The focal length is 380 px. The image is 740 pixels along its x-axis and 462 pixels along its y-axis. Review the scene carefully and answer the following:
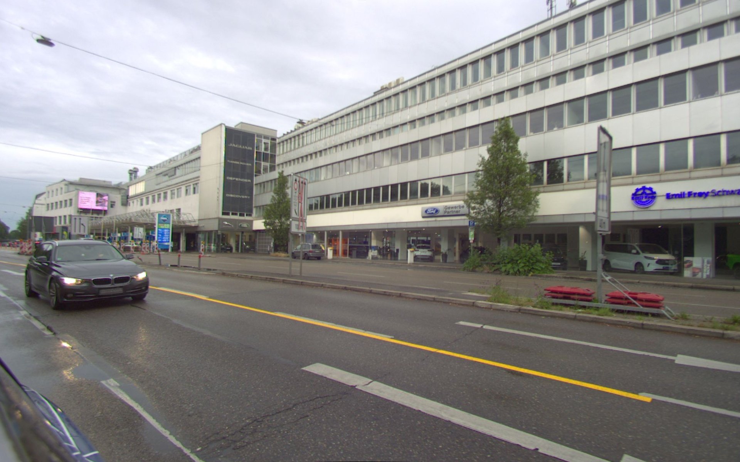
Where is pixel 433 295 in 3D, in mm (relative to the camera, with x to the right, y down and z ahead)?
(1703, 1571, 9394)

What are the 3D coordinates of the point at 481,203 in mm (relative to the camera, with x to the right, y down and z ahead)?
(7290, -1619, 23936)

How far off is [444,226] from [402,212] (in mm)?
5080

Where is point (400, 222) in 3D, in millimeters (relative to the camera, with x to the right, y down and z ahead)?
(3322, -665, 35316)

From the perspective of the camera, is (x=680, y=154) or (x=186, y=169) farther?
(x=186, y=169)

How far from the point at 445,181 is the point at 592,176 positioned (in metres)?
11.2

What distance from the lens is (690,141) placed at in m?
19.8

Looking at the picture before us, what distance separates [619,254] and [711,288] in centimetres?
969

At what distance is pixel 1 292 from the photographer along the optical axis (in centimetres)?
1095

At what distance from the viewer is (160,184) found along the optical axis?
79451 millimetres

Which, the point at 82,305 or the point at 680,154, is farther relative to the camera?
the point at 680,154

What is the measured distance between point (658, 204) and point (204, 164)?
2347 inches

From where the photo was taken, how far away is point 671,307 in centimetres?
717

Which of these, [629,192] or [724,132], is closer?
[724,132]

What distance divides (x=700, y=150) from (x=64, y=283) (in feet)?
95.6

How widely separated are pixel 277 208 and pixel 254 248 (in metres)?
16.7

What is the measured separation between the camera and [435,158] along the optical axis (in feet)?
107

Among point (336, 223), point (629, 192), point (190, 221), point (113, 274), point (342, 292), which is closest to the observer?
point (113, 274)

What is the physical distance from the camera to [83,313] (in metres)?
7.79

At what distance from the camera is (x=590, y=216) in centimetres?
2302

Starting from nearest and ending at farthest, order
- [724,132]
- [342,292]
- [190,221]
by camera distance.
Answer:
[342,292] → [724,132] → [190,221]

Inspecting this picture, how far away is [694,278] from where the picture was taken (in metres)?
19.4

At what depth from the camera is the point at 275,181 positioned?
56903 millimetres
